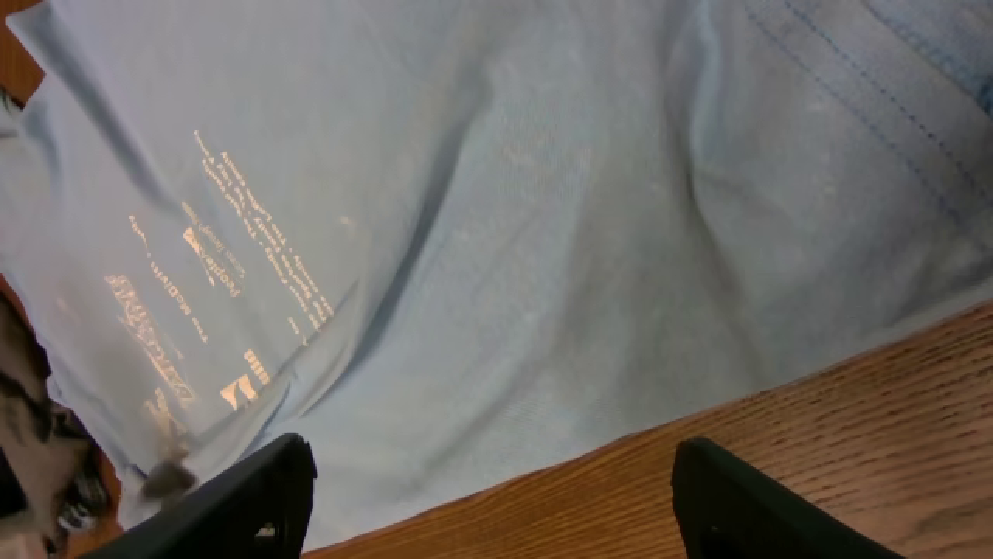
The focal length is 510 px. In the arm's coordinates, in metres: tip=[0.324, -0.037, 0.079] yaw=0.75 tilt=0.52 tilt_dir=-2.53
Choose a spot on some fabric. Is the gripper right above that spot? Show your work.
Fabric: pixel (622, 204)
Spot straight below the gripper: (627, 301)
Error right in the image ≈ -0.004 m
Error up in the image ≈ 0.032 m
Image right, in the arm's axes = (cos(yaw), sin(yaw)) = (cos(0.75), sin(0.75)) = (0.732, 0.682)
Image up, in the arm's axes = (-sin(yaw), cos(yaw)) = (-0.682, 0.732)
Move = error right × image right + error up × image up = -0.004 × (0.732, 0.682) + 0.032 × (-0.682, 0.732) = (-0.025, 0.021) m
New position = tip + move = (0.324, -0.037) + (-0.025, 0.021) = (0.299, -0.016) m
Length of the move = √((-0.025)² + 0.021²) = 0.033 m
Lined up (within 0.02 m)? 0.033 ≥ 0.02, so no
